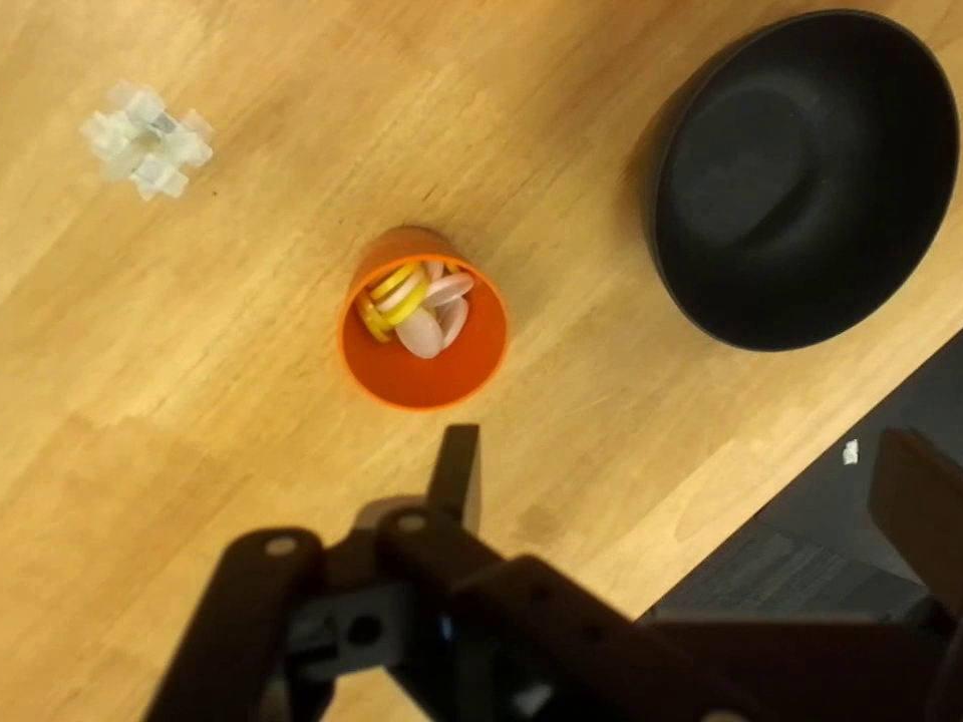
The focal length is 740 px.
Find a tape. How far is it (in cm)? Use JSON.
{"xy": [146, 140], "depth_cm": 34.6}
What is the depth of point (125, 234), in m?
0.362
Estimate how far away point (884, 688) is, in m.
0.085
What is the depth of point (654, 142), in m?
0.365
